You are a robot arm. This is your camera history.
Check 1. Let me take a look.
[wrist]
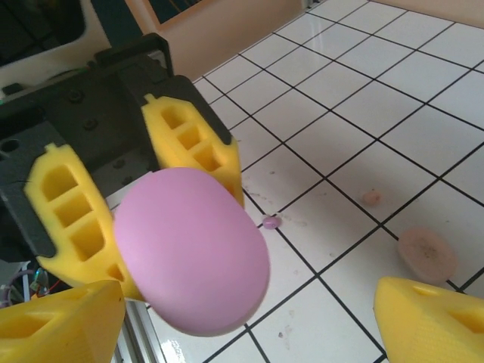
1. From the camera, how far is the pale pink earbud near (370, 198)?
14.8 in.
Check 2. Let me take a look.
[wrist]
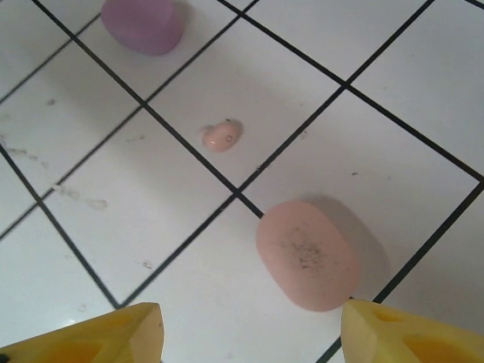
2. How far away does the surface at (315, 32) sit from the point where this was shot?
9.6 in.
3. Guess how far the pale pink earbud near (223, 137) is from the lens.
8.5 in.
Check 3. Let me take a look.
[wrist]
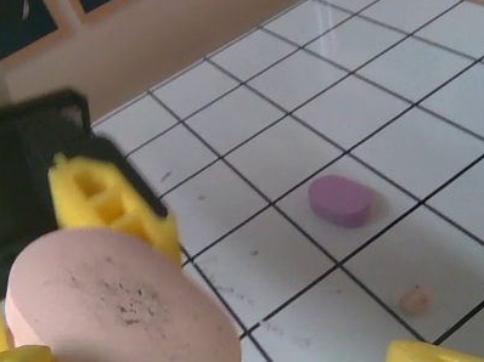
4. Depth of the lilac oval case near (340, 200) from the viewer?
17.5 in.
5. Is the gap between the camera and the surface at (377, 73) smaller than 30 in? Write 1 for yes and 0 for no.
1
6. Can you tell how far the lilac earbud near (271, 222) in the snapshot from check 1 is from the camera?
15.5 in.
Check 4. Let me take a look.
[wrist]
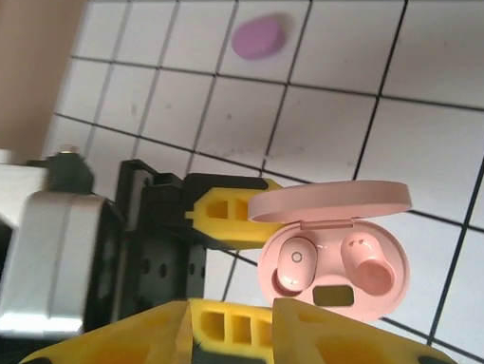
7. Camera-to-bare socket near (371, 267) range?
6.1 in.
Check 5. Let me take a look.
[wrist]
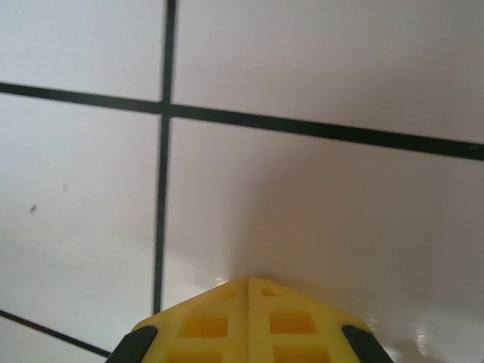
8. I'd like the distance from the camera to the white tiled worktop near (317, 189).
3.2 in.
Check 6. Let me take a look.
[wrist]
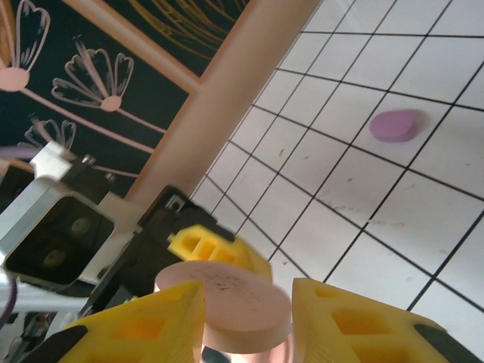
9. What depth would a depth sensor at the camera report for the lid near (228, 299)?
4.1 in.
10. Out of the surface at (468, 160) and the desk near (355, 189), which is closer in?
The surface at (468, 160).
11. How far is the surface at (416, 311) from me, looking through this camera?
12.7 in.
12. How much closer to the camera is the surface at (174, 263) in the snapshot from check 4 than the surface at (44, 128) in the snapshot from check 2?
2.9 in.
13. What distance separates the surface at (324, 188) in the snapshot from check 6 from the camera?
18.5 in.
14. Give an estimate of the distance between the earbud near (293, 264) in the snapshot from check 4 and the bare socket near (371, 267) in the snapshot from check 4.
1.3 in.
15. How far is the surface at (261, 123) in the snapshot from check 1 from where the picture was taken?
20.9 in.
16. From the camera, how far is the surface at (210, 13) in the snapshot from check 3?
30.7 in.
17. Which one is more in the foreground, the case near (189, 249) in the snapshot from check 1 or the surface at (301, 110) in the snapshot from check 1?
The case near (189, 249) in the snapshot from check 1.
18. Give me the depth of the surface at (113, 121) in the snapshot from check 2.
9.9 in.
